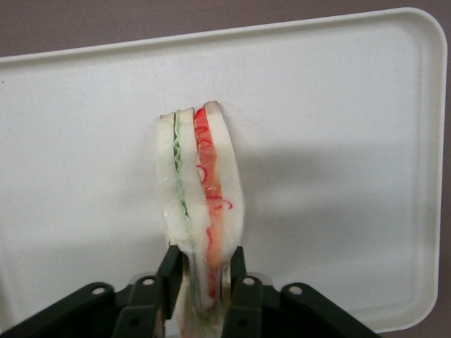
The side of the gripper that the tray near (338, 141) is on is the right.
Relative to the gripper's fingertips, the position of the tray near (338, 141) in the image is higher.
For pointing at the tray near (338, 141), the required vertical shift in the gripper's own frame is up.
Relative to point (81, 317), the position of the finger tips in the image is higher.
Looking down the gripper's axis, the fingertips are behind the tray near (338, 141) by 66 mm.
